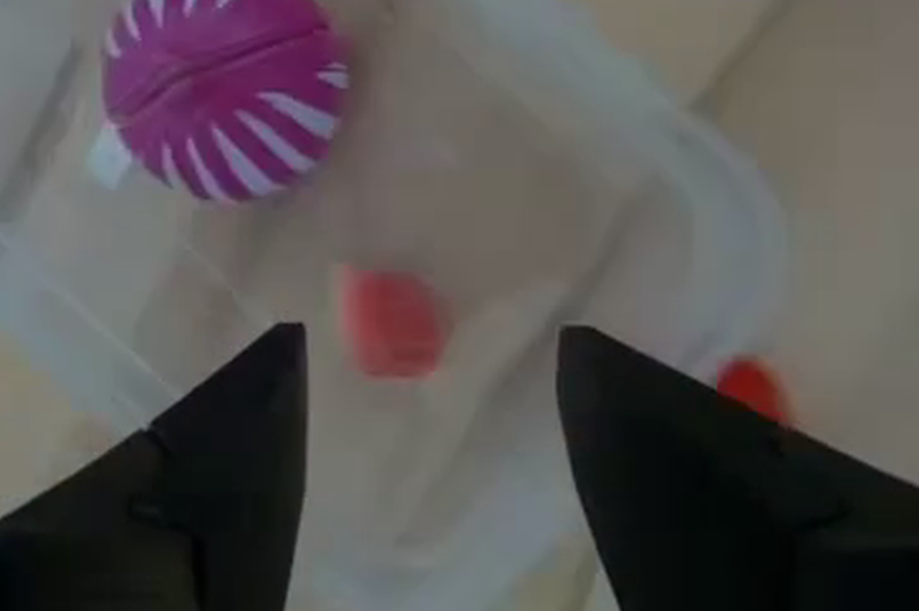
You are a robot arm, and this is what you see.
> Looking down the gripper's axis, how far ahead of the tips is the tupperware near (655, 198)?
3.4 inches
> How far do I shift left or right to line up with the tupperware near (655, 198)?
right by 2.3 inches
